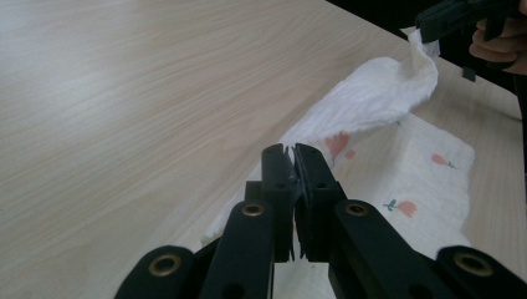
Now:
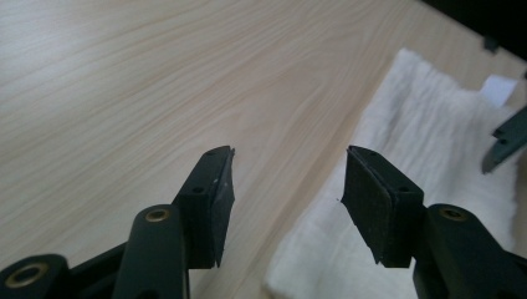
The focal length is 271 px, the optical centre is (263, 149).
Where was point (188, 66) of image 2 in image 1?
[213, 87]
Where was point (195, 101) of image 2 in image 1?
[219, 110]
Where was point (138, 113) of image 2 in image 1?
[178, 117]
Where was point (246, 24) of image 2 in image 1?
[258, 58]
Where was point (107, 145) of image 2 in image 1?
[158, 135]
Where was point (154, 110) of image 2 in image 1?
[190, 115]
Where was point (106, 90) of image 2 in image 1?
[156, 101]
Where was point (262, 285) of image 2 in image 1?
hidden
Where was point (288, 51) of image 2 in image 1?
[290, 78]
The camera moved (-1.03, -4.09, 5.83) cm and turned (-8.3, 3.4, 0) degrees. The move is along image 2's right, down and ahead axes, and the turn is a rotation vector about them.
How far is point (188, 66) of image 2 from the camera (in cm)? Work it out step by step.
In image 1: (213, 87)
Lens distortion: small
With the camera's turn undone = (213, 87) rotated by (8.3, -3.4, 0) degrees = (193, 43)
Disparity in y = 43 - 66 = -23 px
Pixels from centre = 43 - 149 = -106 px
Depth = (focal length * move down - pixels from centre * move ahead) / disparity = (271 * (-4.09) - (-106) * 5.83) / (-23) = (-1108.39 - (-617.98)) / (-23) = -490.41 / (-23) = 21.3 cm
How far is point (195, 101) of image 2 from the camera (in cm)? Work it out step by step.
In image 1: (219, 110)
Lens distortion: small
With the camera's turn undone = (219, 110) rotated by (8.3, -3.4, 0) degrees = (201, 68)
Disparity in y = 68 - 101 = -33 px
Pixels from centre = 68 - 149 = -81 px
Depth = (focal length * move down - pixels from centre * move ahead) / disparity = (271 * (-4.09) - (-81) * 5.83) / (-33) = (-1108.39 - (-472.23)) / (-33) = -636.16 / (-33) = 19.3 cm
